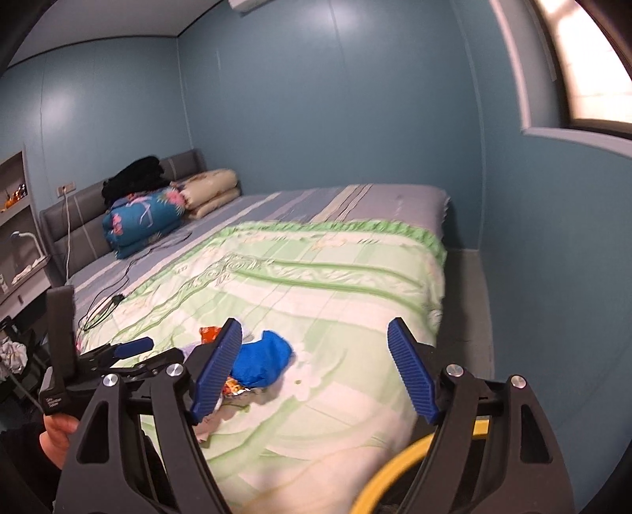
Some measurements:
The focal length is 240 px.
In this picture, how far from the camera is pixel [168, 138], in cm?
201.9 centimetres.
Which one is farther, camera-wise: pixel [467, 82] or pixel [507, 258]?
Pixel [467, 82].
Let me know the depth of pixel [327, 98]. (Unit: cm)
147.7 centimetres.
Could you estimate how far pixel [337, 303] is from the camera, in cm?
50.1 centimetres.
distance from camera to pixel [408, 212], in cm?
102.5 centimetres.
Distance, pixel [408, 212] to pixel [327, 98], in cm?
109.2 centimetres.
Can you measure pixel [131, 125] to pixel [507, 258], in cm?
302.1 centimetres.
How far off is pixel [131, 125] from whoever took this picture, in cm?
160.0 centimetres.
